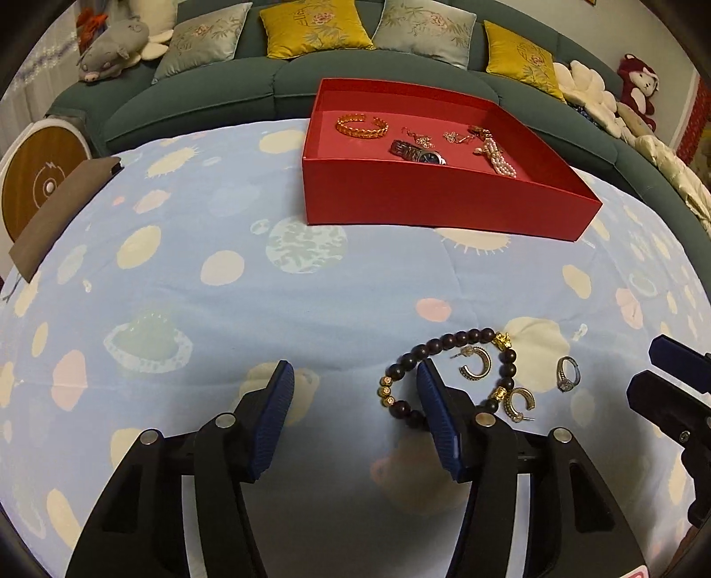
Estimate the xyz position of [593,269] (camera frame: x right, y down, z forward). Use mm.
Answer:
(212, -26, 178)

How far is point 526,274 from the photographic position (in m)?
0.17

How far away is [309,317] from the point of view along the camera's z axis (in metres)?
0.14

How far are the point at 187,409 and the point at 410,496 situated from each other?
110 millimetres

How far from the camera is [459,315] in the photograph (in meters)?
0.14

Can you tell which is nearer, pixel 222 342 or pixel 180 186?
pixel 222 342

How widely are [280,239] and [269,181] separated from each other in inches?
2.84

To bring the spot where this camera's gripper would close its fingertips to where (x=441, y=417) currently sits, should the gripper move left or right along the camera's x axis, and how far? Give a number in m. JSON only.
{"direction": "right", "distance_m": 0.028}

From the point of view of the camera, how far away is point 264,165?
21.8cm

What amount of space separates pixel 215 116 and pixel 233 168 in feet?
2.23

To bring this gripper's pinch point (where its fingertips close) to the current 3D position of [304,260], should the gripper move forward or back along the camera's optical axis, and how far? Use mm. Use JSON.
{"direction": "forward", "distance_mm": 29}

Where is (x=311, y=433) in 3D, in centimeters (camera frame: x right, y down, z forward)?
(-2.0, 5.8, 10.8)

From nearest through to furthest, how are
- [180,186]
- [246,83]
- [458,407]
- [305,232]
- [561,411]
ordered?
[458,407] < [561,411] < [305,232] < [180,186] < [246,83]

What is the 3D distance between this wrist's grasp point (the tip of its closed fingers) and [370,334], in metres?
0.02

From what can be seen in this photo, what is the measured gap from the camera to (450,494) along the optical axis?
9.4cm

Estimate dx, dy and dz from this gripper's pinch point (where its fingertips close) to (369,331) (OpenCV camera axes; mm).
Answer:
(6, -18, 7)

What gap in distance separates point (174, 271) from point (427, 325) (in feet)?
0.52

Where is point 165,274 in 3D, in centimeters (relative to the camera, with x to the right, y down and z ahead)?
(-12.5, -1.6, 14.9)

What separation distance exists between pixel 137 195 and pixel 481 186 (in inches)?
12.07

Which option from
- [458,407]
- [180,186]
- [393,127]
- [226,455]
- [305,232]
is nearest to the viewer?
[226,455]

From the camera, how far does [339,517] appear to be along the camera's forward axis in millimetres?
88

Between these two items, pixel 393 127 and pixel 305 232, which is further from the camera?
pixel 393 127

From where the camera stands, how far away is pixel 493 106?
10.97 inches

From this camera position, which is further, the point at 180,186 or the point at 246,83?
the point at 246,83

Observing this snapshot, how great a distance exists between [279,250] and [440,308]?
0.10m

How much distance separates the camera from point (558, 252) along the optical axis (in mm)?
183

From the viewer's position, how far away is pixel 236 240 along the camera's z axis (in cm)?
16.6
